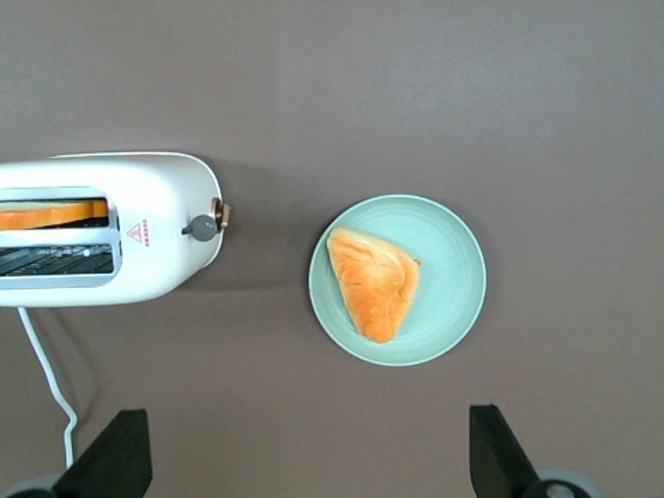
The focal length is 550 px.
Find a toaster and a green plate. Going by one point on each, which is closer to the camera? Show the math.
Toaster: pixel (147, 229), depth ~ 46.7 cm
Green plate: pixel (413, 222), depth ~ 61.7 cm
Compare the depths: 46.7 < 61.7
Closer: toaster
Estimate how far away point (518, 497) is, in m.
0.099
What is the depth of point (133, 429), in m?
0.129
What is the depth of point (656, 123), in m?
0.605
